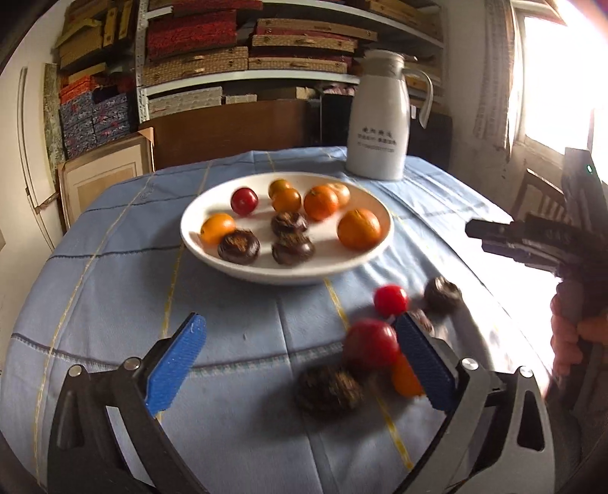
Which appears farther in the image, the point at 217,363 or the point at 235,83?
the point at 235,83

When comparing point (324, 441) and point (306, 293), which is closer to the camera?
point (324, 441)

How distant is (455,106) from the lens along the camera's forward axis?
112.4 centimetres

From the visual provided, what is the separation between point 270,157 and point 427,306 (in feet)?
1.696

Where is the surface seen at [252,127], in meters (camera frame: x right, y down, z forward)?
(-0.242, -0.615, 1.036)

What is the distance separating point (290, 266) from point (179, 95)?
118.1cm

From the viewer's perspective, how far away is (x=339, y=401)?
118 millimetres

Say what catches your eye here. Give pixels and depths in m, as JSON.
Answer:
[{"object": "plate", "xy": [213, 258], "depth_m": 0.189}, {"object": "table", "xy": [114, 289], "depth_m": 0.201}]

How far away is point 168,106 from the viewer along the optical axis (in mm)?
878

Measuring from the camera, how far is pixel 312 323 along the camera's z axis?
7.43 inches

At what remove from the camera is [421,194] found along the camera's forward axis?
428mm

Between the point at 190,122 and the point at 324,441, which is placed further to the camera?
the point at 190,122

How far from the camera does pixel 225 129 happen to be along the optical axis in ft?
3.292

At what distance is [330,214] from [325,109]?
98.2 centimetres

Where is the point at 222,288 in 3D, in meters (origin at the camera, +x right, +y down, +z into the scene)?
(-0.076, 0.037, 0.217)

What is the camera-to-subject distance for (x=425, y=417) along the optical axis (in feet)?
0.380

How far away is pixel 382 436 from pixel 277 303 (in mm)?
142

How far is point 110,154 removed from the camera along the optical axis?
2.627ft
